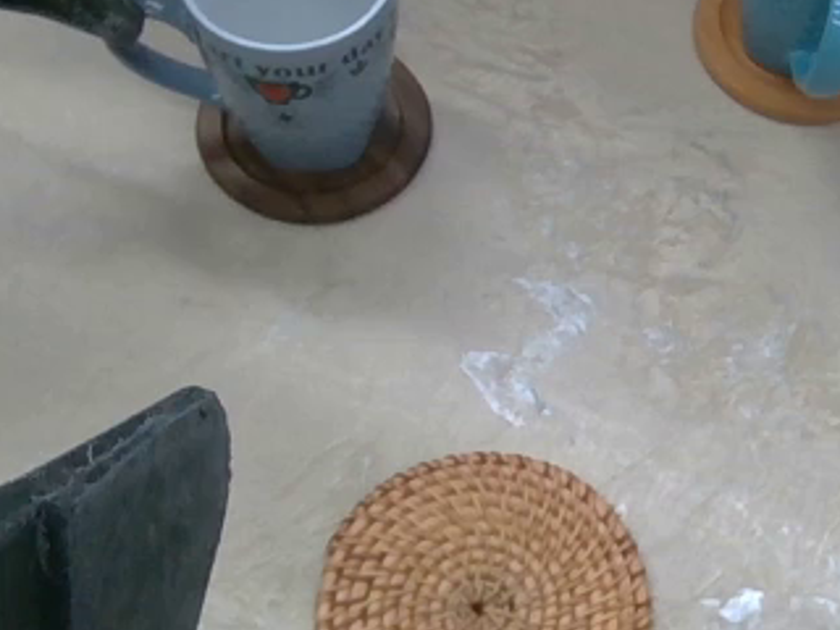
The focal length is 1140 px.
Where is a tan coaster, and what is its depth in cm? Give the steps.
Location: (481, 612)
Endpoints: (316, 623), (649, 623)
Apparent size = 649 - 316 = 333 px
Real size: about 10.6 cm
Depth = focal length * real size / apparent size = 1140 * 10.6 / 333 = 36.3 cm
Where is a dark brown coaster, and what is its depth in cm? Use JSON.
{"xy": [295, 195], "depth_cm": 42.6}
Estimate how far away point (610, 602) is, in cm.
36.9
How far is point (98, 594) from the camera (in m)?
0.107
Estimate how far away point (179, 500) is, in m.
0.131
